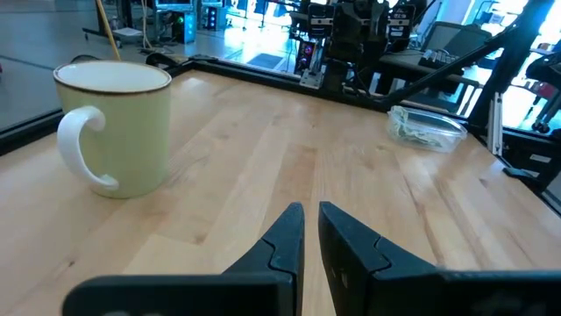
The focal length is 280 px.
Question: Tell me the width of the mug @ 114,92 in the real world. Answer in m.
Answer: 0.098 meters

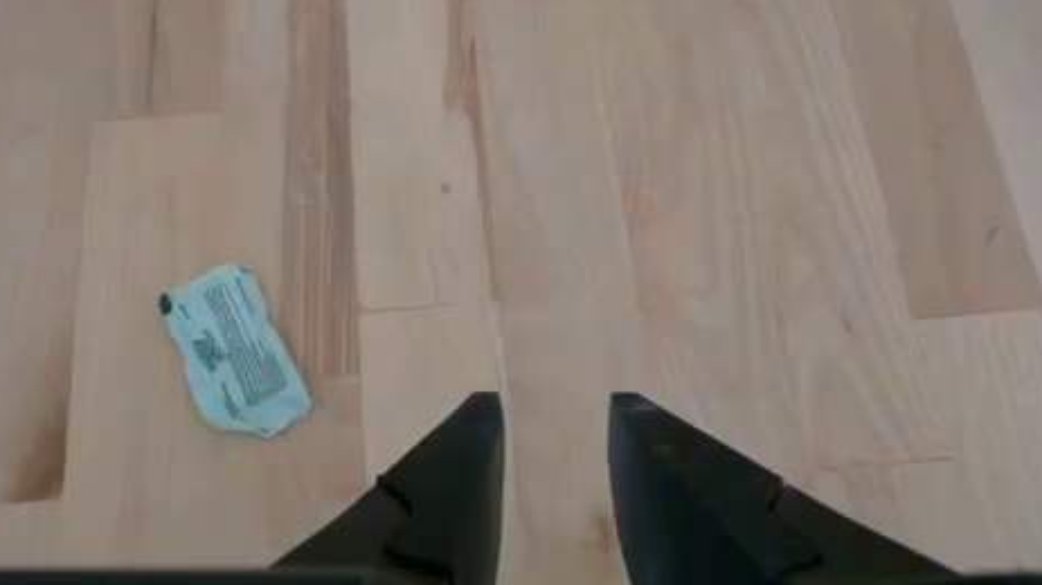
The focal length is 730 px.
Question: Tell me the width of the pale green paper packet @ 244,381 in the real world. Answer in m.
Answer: 0.031 meters

